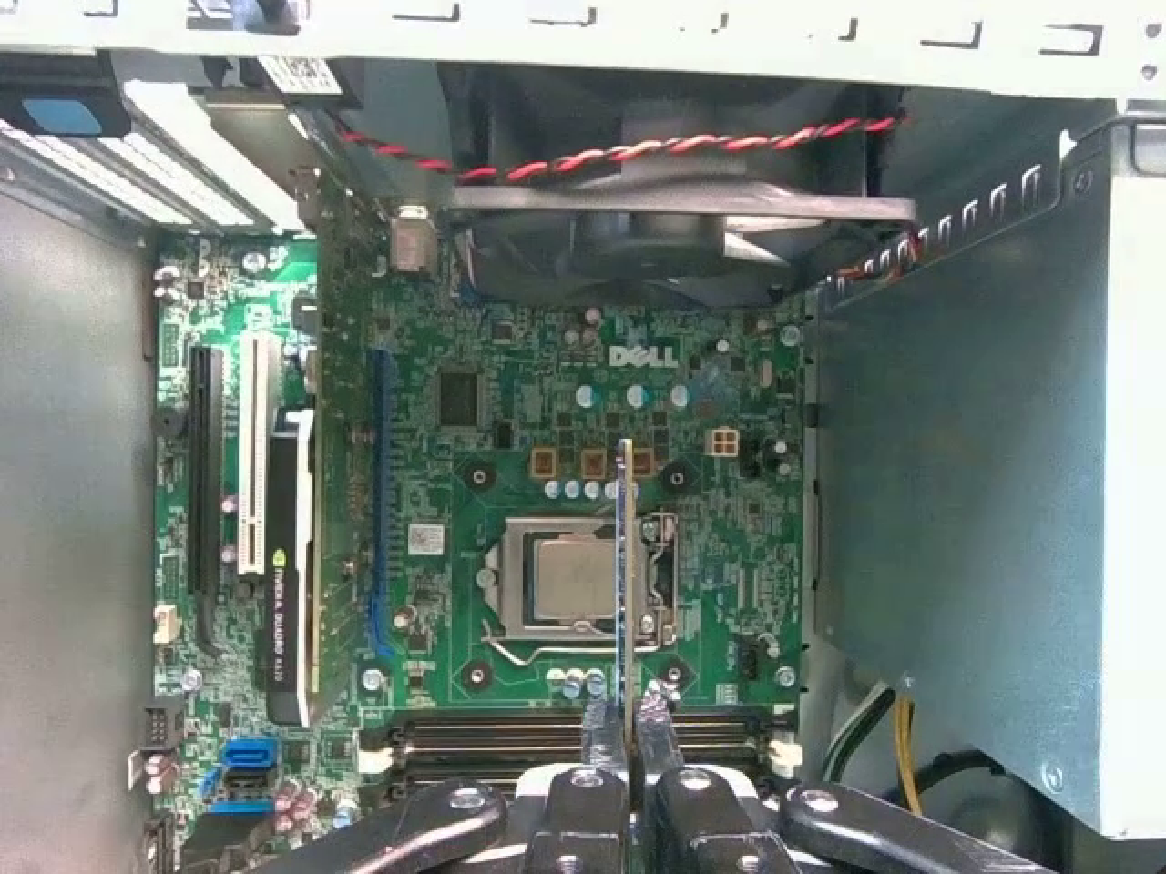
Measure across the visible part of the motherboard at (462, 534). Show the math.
Physical span ~ 24.3 cm
Endpoints: (158, 531), (801, 539)
Apparent span = sqrt((801 - 158)**2 + (539 - 531)**2) = 643 px
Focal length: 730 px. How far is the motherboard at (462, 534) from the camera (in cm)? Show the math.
Distance = focal length * physical span / apparent span = 730 * 24.3 / 643 = 27.6 cm
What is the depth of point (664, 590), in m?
0.276
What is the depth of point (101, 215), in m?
0.234
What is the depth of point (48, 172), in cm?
20.2
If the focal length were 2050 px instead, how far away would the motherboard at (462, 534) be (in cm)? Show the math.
Distance = focal length * physical span / apparent span = 2050 * 24.3 / 643 = 77.5 cm
